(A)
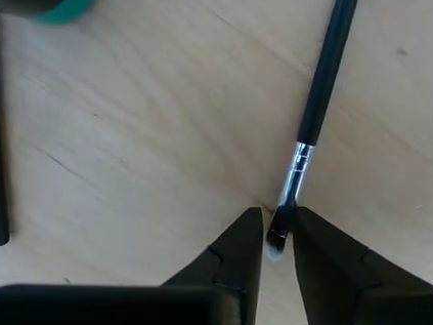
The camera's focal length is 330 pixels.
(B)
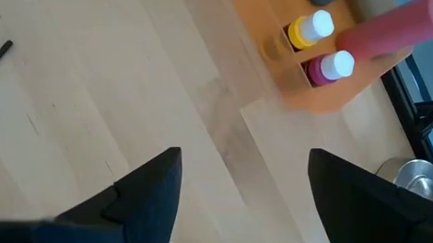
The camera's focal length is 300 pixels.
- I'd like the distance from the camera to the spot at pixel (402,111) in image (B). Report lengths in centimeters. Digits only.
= 45.6
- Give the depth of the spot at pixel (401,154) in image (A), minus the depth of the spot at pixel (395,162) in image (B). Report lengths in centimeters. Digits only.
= -35.1
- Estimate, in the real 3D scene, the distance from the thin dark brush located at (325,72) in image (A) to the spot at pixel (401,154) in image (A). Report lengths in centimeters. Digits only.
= 3.0
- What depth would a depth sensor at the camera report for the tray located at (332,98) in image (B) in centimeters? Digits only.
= 37.5
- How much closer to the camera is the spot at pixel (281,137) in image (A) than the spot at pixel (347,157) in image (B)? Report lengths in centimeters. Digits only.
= 33.5
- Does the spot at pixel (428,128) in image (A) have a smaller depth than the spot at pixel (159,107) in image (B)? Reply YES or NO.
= YES.
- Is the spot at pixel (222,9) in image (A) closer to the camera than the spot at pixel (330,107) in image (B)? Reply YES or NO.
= YES.
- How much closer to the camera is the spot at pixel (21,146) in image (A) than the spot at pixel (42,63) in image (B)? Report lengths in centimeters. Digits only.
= 19.3
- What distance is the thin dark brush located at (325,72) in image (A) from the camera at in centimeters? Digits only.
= 8.2
